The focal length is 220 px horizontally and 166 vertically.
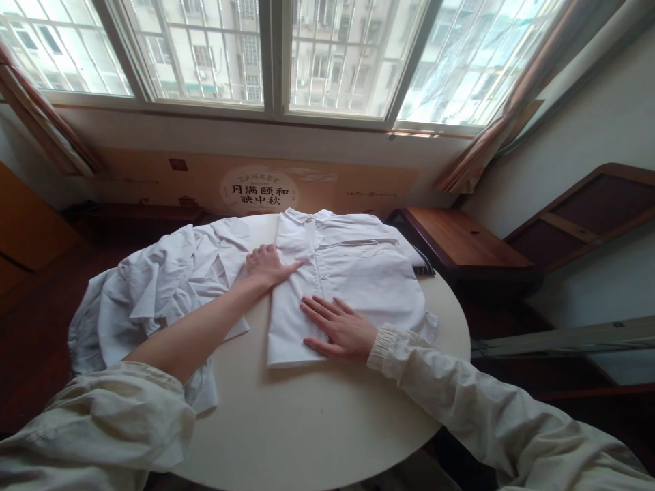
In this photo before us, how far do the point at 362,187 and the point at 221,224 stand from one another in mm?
1169

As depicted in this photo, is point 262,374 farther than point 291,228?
No

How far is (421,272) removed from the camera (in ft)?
1.98

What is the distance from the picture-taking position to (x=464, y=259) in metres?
1.12

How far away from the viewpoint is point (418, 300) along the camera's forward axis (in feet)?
1.63

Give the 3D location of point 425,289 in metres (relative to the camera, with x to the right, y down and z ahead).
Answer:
(0.244, 0.145, 0.568)

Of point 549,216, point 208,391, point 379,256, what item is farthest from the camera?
point 549,216

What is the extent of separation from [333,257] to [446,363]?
14.07 inches

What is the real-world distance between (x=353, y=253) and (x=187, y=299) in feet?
1.37

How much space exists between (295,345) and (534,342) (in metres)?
1.01

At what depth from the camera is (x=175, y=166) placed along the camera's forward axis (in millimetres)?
1301

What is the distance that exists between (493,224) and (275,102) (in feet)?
5.02

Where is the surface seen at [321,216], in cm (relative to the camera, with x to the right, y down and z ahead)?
(-2.4, -13.5, 75.9)

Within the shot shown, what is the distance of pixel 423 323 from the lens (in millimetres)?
459

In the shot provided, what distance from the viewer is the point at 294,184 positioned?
1484 mm

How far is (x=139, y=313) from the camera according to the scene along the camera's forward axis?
1.180 feet

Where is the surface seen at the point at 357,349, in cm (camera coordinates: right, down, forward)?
(5.0, 23.4, 37.3)

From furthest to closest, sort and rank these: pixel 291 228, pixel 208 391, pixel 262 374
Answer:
1. pixel 291 228
2. pixel 262 374
3. pixel 208 391

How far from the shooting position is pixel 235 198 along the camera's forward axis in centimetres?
151.6

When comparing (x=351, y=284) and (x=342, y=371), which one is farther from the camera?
(x=351, y=284)

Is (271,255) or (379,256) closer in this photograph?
(271,255)

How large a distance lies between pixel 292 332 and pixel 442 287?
1.321ft

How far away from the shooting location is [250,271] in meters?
0.50
